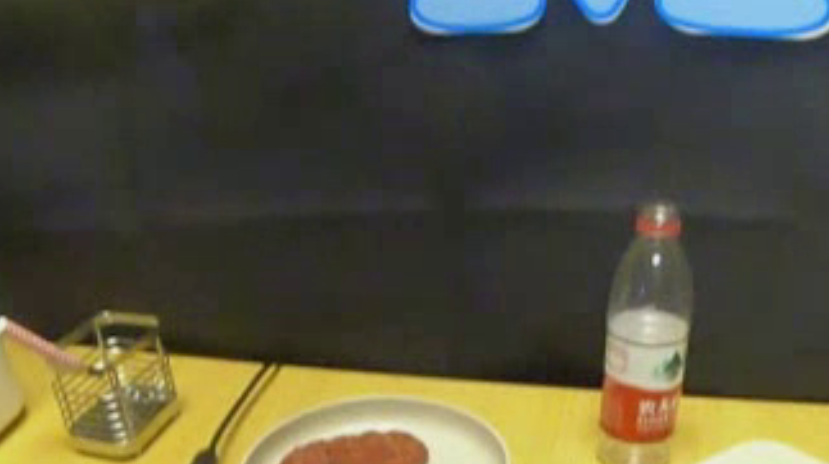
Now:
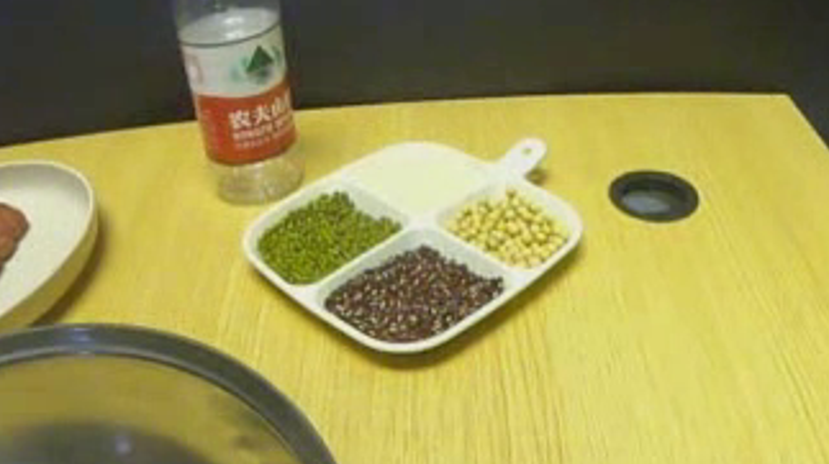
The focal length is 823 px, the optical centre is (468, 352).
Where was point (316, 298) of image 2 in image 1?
out of view
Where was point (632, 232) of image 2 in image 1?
out of view
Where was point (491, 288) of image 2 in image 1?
out of view
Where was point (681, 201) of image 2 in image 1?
out of view
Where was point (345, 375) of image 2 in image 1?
out of view
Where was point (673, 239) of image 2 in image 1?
out of view
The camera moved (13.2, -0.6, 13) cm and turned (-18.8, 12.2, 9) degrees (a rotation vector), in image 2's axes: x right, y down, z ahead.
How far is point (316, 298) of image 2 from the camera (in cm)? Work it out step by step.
Match in image 1: out of view, so can't triangulate
Depth by eye ≈ 41.1 cm
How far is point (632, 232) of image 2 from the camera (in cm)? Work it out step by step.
Match in image 1: out of view, so can't triangulate
Depth by eye ≈ 46.4 cm
